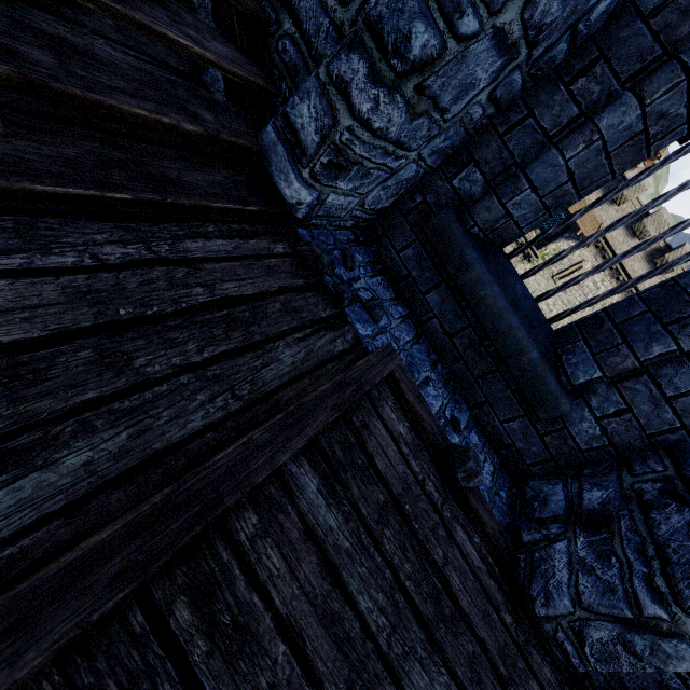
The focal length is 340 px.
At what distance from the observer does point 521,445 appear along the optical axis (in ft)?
10.2

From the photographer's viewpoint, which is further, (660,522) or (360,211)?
(360,211)

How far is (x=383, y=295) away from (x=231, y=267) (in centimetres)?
152

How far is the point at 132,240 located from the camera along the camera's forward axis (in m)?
1.50

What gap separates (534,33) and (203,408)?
2.54 metres

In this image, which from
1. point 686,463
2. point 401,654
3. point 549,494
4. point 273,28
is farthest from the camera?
point 549,494

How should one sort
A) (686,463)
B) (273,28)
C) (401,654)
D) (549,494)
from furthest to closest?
(549,494), (686,463), (273,28), (401,654)

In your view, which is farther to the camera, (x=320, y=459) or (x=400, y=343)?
(x=400, y=343)

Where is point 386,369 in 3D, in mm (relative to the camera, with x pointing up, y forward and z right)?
(-164, 2328, 280)

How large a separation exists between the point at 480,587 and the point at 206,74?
391 cm

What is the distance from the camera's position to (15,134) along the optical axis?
1267mm

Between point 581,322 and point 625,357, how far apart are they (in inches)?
20.0

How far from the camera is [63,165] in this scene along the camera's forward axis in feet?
4.42

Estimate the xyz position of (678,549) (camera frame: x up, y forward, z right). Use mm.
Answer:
(-1102, 1861, 1800)

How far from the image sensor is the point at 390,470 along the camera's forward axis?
1927 millimetres

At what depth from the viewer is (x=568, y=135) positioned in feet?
7.80

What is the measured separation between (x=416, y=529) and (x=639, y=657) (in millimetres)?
1366

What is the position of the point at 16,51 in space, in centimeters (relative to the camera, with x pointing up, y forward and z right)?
(104, 122, -116)

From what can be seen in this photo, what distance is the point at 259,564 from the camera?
1187 mm

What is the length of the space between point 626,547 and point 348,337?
2.08m

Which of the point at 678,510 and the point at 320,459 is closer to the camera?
the point at 320,459

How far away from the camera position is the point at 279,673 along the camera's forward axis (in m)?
1.08

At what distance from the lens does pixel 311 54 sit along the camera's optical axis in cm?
213
